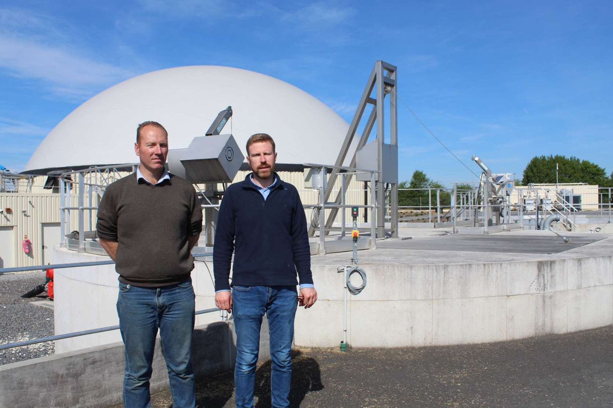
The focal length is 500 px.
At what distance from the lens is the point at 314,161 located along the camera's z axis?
29927 mm

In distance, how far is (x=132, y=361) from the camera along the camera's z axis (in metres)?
3.06

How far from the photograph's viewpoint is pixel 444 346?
19.3 ft

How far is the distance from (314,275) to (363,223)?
1304cm

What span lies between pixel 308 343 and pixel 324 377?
1308mm

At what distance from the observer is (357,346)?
590 centimetres

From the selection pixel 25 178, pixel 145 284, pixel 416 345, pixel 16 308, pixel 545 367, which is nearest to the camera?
pixel 145 284

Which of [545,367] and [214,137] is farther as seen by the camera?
[214,137]

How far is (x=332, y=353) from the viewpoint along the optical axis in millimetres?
5632

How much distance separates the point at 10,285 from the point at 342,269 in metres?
19.3

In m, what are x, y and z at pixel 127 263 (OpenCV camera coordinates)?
(-1.08, 0.36, 3.00)

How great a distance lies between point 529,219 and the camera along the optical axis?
21640 millimetres

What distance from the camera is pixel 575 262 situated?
21.9 ft

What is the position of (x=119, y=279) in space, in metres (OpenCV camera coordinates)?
(-1.16, 0.47, 3.10)

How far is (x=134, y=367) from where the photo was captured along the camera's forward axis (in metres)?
3.06

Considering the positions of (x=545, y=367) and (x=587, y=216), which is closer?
(x=545, y=367)

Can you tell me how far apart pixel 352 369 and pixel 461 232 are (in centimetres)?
1151

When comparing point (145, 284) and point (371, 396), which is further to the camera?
point (371, 396)

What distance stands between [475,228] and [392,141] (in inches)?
219

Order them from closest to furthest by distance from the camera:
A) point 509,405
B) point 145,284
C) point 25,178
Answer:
1. point 145,284
2. point 509,405
3. point 25,178

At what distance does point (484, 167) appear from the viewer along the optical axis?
17269 millimetres

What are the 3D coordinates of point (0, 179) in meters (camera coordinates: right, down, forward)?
(-16.20, -1.29, 26.40)

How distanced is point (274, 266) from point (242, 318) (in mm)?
400
